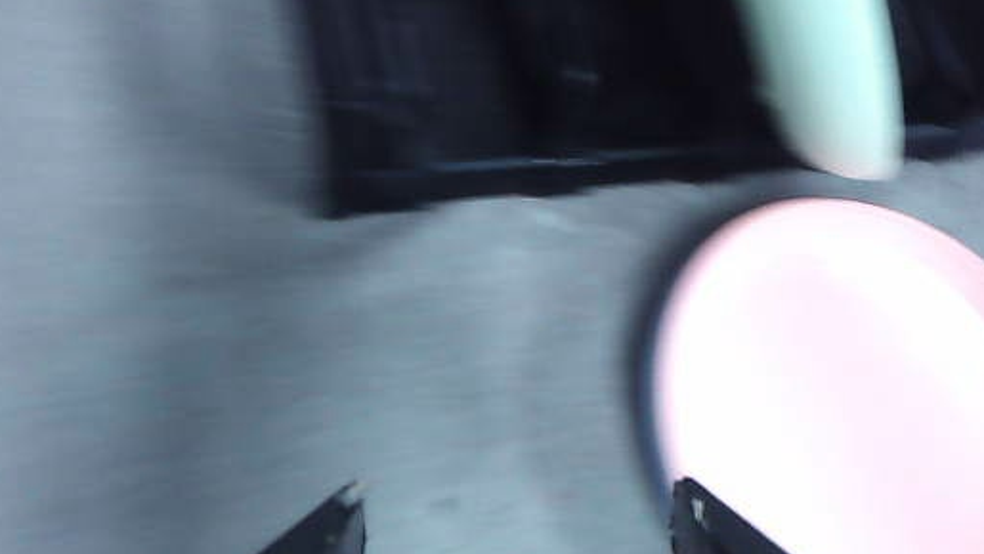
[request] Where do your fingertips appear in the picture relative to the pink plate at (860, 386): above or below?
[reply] below
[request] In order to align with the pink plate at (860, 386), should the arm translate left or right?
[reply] right
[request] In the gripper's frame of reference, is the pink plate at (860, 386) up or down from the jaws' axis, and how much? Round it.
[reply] down: 9cm
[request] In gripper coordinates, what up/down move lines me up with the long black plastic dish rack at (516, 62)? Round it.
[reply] up: 4cm
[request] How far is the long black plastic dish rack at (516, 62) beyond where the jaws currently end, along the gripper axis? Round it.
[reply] 28cm
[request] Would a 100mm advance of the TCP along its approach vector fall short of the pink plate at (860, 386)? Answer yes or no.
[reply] yes
